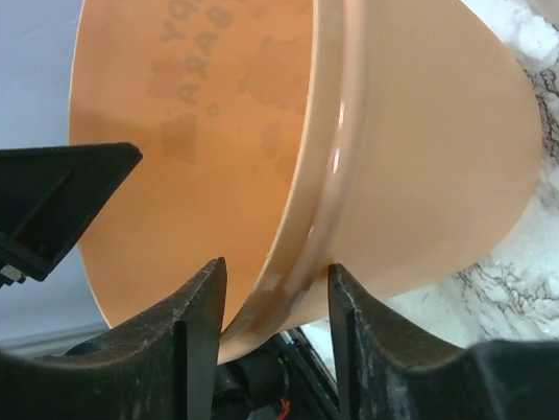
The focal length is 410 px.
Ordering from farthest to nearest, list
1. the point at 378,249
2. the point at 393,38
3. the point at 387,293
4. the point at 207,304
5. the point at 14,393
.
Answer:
the point at 387,293, the point at 378,249, the point at 393,38, the point at 207,304, the point at 14,393

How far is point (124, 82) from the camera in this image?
0.266 metres

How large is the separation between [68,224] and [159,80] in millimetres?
113

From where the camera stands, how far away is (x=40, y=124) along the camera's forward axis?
452 mm

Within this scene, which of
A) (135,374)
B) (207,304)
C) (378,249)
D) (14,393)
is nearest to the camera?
(14,393)

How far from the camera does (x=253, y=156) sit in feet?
1.005

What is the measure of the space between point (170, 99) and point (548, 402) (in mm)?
284

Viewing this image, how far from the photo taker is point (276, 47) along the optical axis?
289 millimetres

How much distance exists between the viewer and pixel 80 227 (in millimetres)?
220

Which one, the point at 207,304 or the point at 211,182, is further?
the point at 211,182

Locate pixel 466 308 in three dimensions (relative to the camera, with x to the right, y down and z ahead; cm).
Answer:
(15.0, 7.9, 31.9)

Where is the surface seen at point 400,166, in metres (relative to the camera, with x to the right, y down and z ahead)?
(0.045, -0.016, 0.151)

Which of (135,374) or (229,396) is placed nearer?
(135,374)

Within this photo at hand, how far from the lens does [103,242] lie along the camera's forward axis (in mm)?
257

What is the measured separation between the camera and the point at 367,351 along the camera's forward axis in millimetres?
69

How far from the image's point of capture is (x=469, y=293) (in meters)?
0.317

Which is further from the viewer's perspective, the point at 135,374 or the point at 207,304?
the point at 207,304

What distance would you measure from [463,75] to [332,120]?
0.089 m

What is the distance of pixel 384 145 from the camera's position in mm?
142

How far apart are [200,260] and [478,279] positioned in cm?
21.3

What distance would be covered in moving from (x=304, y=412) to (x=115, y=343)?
1.392ft

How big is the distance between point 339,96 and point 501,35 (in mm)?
259

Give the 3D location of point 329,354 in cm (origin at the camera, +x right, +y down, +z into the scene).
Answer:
(5.3, 15.4, 43.0)
